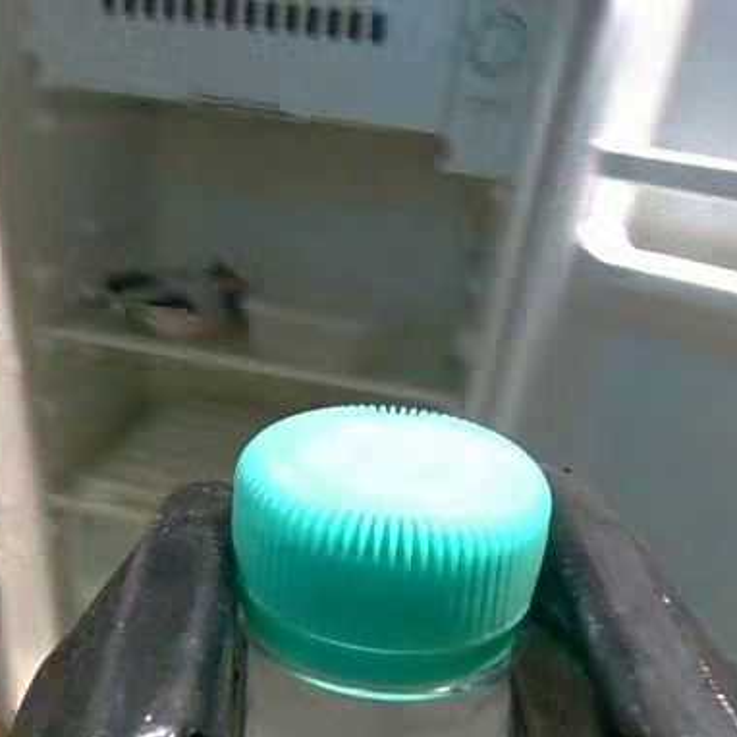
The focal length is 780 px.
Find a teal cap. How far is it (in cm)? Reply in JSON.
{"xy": [390, 525], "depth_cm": 6.5}
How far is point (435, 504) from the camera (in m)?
0.067
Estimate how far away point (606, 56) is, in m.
0.361
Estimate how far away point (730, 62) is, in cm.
38.1
